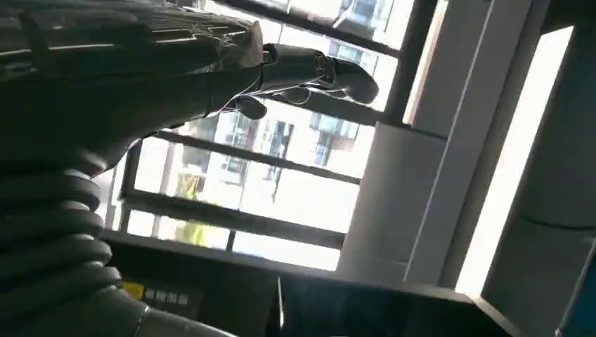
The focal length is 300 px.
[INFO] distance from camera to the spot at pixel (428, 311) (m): 0.465
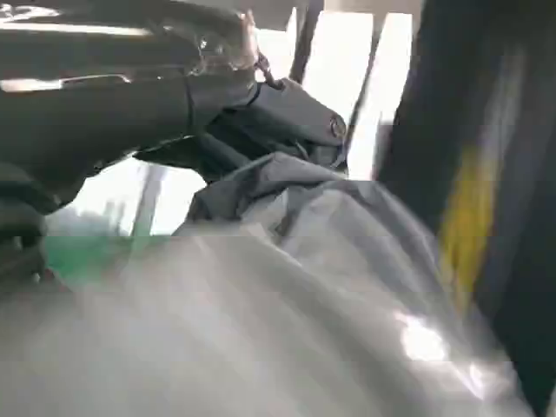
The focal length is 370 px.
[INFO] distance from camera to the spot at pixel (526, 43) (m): 0.222
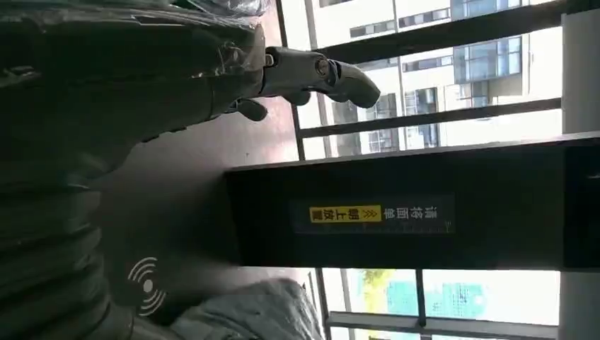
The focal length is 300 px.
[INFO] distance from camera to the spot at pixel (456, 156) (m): 0.338
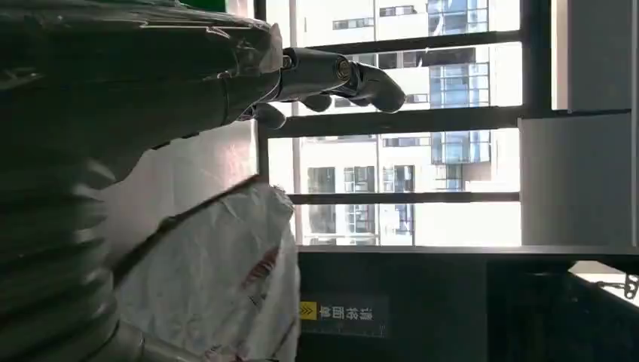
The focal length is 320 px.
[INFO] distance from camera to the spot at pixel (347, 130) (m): 1.911
